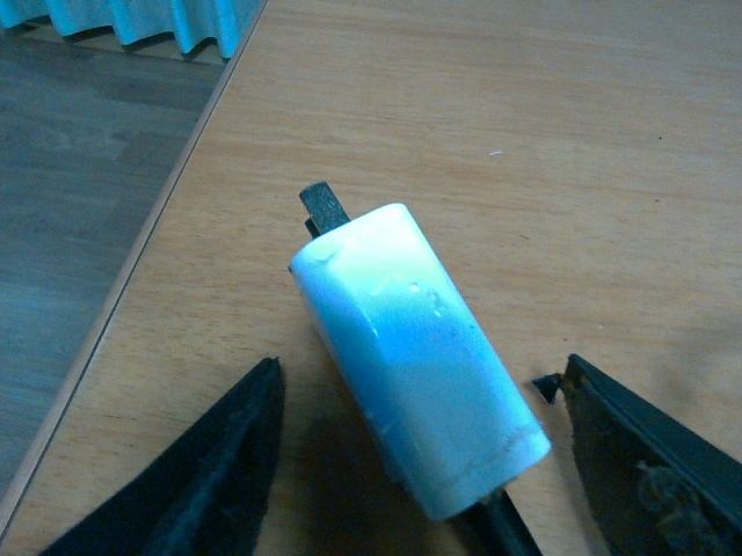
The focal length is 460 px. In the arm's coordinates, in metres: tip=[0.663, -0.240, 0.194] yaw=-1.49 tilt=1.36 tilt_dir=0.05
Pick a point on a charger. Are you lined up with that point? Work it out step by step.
Charger: at (407, 349)
Where the gripper would land if lowered straight down: (417, 368)
Offset right in the image ≈ -0.006 m
Offset up in the image ≈ -0.010 m, after correcting for the viewing angle (in raw pixels, the point is above the landing spot)
Image right, in the arm's axes = (cos(yaw), sin(yaw)) = (cos(-1.49), sin(-1.49)) = (0.081, -0.997)
Image up, in the arm's axes = (-sin(yaw), cos(yaw)) = (0.997, 0.081)
Move = offset right × image right + offset up × image up = -0.006 × (0.081, -0.997) + (-0.010) × (0.997, 0.081) = (-0.010, 0.005) m
Target = tip + move = (0.663, -0.240) + (-0.010, 0.005) = (0.653, -0.235) m
Length of the move = √((-0.010)² + 0.005²) = 0.011 m
Lined up (within 0.02 m)? 0.011 < 0.02, so yes
